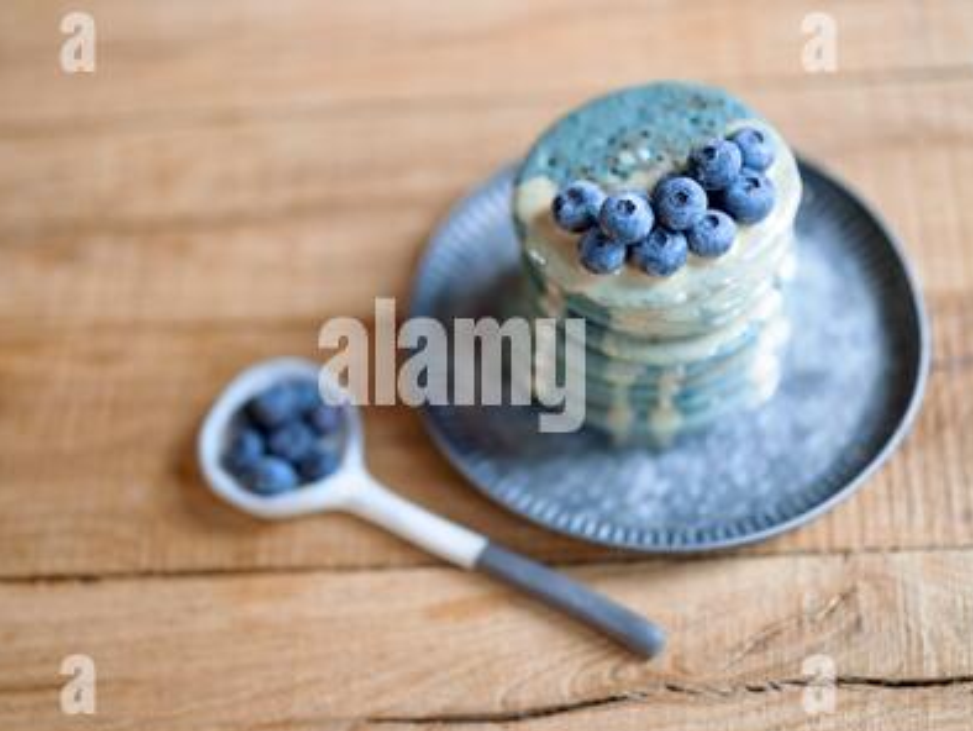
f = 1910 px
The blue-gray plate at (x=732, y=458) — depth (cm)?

74.3cm

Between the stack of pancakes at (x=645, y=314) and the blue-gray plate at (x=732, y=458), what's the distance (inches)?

3.9in

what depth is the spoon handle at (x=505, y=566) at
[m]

0.732m

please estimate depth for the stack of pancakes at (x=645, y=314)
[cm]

67.0cm

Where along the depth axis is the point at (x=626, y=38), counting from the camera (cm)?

85.1cm

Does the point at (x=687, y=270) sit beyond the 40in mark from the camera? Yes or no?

No

